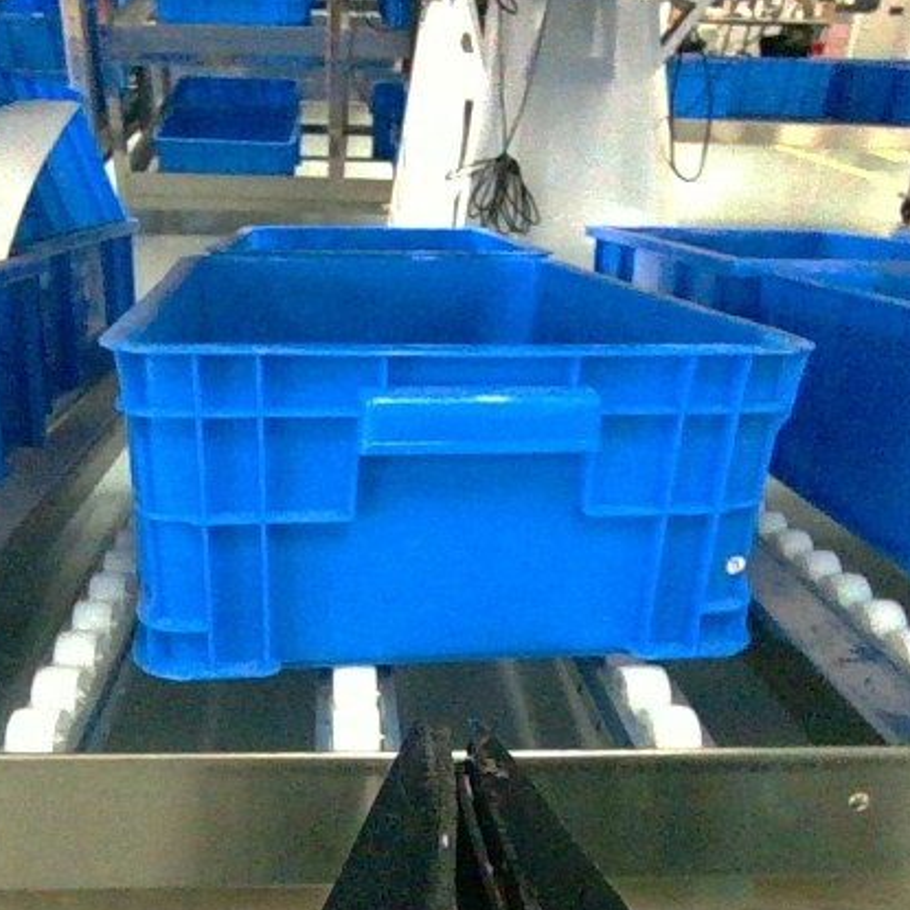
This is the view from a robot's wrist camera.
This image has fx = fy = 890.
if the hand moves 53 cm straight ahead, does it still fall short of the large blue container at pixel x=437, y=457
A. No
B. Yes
A. No
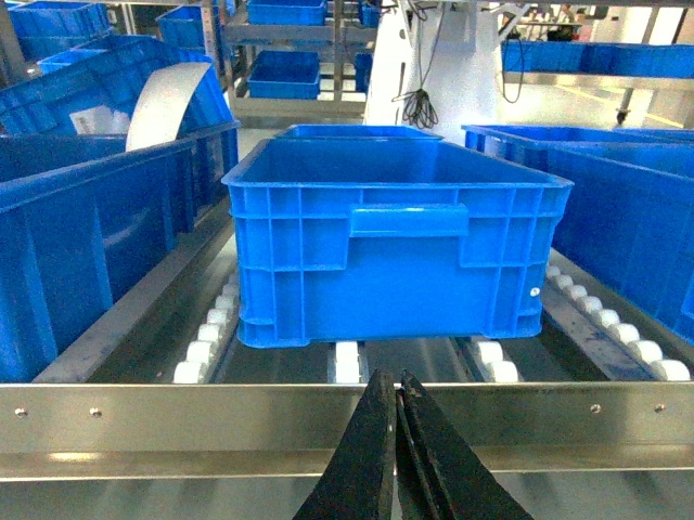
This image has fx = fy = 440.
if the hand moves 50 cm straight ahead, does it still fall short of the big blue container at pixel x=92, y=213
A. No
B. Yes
A. No
